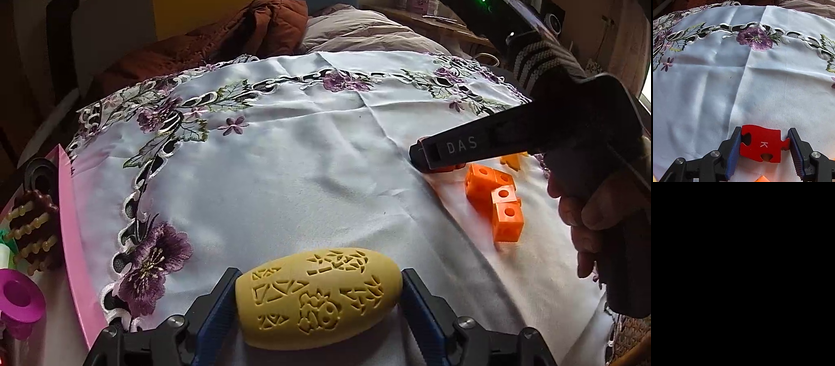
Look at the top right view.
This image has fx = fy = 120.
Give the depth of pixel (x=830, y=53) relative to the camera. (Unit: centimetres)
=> ~16 cm.
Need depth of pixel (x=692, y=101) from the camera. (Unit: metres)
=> ~0.14 m.
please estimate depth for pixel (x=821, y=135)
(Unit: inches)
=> ~4 in.
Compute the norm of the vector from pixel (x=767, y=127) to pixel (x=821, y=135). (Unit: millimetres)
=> ~61 mm.
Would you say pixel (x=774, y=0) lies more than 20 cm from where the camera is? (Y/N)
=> Y.
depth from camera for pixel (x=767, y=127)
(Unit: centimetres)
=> ~12 cm.
